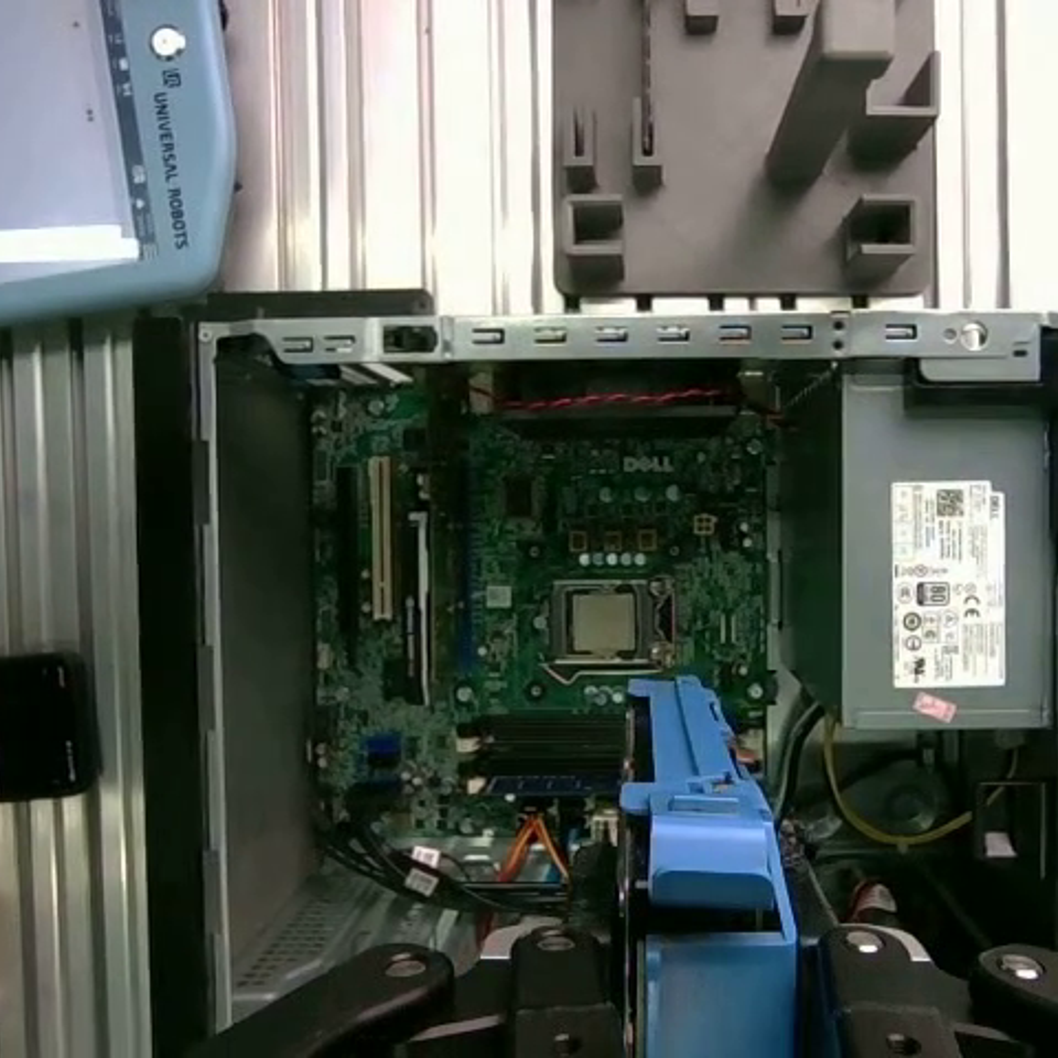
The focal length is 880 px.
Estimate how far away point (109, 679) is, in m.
0.487
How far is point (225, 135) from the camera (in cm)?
44.0
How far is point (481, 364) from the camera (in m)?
0.324
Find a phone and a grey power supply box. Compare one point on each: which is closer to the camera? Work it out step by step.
Phone: at (3, 730), depth ≈ 47.4 cm
Grey power supply box: at (913, 574), depth ≈ 32.8 cm
Comparison: 32.8 < 47.4
Closer to the camera: grey power supply box
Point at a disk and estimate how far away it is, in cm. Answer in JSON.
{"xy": [695, 849], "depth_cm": 13.3}
